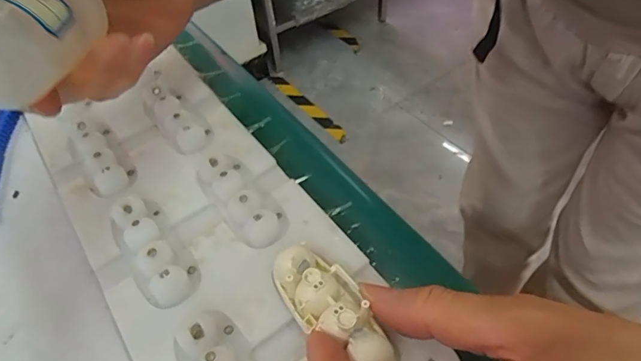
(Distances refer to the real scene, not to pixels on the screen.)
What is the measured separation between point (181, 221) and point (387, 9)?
1809 mm

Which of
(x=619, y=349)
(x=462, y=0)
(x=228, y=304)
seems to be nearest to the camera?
(x=619, y=349)

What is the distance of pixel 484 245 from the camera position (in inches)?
32.32

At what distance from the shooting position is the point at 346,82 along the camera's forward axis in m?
1.59

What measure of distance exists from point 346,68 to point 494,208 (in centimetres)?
108.1

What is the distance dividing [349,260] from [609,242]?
0.51m

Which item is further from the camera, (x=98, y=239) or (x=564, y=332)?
(x=98, y=239)

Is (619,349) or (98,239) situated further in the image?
(98,239)

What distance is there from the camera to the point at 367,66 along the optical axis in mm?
1672

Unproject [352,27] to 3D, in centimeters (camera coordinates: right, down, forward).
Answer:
(12.2, -60.2, 181.0)

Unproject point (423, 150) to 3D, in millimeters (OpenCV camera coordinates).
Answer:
(315, -93, 1444)

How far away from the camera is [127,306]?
196mm

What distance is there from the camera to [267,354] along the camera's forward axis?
185mm

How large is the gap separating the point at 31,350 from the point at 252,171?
0.415 feet

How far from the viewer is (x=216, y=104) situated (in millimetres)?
278

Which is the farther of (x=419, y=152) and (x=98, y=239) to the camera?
(x=419, y=152)

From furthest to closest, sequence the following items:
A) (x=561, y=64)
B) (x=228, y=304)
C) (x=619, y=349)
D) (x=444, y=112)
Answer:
(x=444, y=112)
(x=561, y=64)
(x=228, y=304)
(x=619, y=349)

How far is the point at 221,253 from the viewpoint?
21.1 centimetres

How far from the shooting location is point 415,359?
0.18 metres

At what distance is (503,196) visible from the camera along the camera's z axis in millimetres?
650

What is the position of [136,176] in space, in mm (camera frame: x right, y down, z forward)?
(-97, -2, 243)

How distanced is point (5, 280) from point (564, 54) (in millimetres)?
473
